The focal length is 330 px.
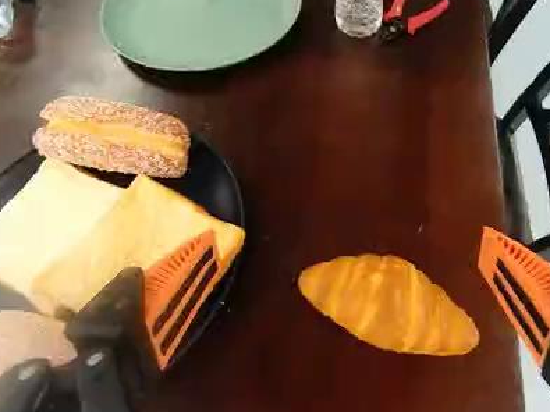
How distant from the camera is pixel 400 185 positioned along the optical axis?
0.313m

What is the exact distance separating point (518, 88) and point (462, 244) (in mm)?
1232

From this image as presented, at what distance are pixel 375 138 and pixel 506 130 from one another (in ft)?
1.722

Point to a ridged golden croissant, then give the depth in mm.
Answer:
(387,304), 236 mm

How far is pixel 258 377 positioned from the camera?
27.6 cm

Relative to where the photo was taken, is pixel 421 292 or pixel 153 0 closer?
pixel 421 292

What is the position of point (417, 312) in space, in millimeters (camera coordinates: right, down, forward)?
(100, 76, 232)

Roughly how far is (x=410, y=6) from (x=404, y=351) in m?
0.425

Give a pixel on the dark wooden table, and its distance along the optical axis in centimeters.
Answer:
[348,157], 33.5 centimeters

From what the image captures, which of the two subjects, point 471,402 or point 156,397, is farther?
point 156,397

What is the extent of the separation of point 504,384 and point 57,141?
40.9 cm

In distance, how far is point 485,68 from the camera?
34.9 centimetres

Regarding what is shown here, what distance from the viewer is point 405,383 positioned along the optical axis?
25.4cm

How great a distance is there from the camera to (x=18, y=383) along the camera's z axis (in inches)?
4.79

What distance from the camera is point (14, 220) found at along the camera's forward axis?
13.39 inches

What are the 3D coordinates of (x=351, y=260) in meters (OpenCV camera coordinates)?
(0.060, 0.043, 0.265)

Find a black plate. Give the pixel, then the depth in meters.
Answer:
(226, 195), 0.326 meters

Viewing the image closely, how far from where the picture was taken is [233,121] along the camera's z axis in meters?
0.375

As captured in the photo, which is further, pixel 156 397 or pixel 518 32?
pixel 518 32

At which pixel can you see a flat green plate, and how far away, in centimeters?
(201,7), 45.2 centimeters

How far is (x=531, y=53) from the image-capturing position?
1155mm
